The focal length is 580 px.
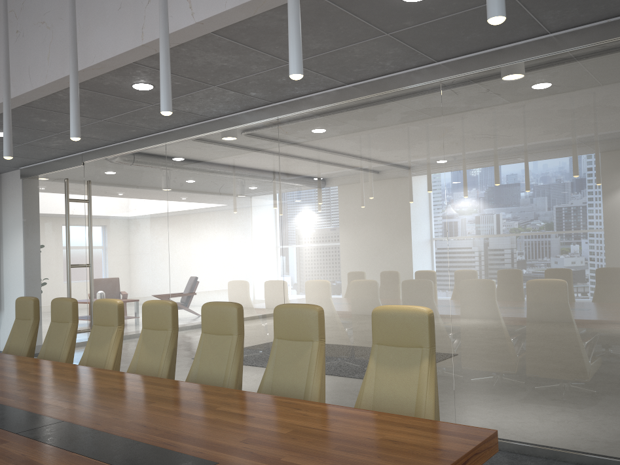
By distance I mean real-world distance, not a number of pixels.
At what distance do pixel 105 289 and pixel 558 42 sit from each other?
22.5 ft

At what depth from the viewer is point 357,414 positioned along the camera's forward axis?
308 cm

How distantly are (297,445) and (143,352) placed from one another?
9.60ft

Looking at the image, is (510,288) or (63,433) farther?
(510,288)

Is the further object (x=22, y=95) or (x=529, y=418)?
(x=22, y=95)

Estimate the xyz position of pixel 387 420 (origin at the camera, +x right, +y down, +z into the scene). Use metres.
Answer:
(0.39, 0.96, 2.96)

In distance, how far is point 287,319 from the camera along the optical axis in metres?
4.22

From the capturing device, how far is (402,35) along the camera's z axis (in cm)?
470

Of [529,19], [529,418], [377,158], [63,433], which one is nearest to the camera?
[63,433]

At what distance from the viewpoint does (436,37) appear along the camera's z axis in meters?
4.78

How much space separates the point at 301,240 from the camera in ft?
21.1

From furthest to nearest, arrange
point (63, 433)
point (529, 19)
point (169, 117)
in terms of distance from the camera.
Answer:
point (169, 117), point (529, 19), point (63, 433)

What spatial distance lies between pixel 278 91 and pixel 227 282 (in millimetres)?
2414

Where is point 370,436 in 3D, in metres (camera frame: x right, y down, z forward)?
(0.28, 0.95, 2.70)

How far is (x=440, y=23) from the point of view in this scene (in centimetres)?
449

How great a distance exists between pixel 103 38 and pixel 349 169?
2622mm

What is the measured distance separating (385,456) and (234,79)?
421cm

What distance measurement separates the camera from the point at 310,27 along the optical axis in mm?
4486

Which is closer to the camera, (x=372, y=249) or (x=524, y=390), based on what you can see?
(x=524, y=390)

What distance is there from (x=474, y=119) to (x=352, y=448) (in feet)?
11.7

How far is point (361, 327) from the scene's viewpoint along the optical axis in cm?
593

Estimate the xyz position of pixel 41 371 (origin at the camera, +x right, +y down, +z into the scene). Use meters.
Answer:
(-2.18, 1.13, 4.70)

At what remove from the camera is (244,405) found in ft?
11.0
